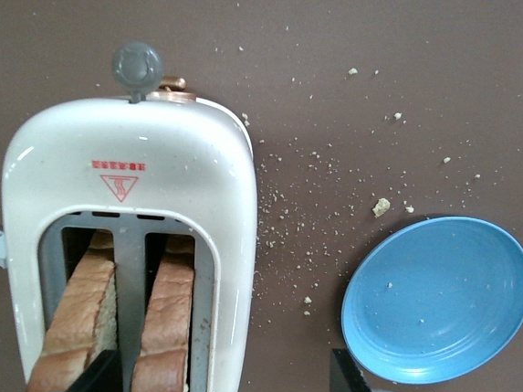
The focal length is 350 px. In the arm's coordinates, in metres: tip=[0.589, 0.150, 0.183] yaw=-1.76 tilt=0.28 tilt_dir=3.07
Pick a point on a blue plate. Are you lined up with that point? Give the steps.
Blue plate: pixel (438, 297)
Where the gripper would land: (228, 318)
Offset right in the picture ≈ 0.220 m
Offset up in the picture ≈ -0.096 m (as if seen from straight overhead; perspective puts the point's pixel above the landing spot)
Picture right, in the arm's axes = (cos(yaw), sin(yaw)) = (cos(-1.76), sin(-1.76)) = (-0.188, -0.982)
Picture up, in the arm's axes = (-sin(yaw), cos(yaw)) = (0.982, -0.188)
Move = offset right · picture right + offset up · picture up = 0.220 · (-0.188, -0.982) + (-0.096) · (0.982, -0.188) = (-0.136, -0.198) m
Goal = tip + move = (0.589, 0.150) + (-0.136, -0.198) = (0.453, -0.048) m
Length of the move = √((-0.136)² + (-0.198)²) = 0.240 m
Lined up (within 0.02 m)? 0.240 ≥ 0.02, so no
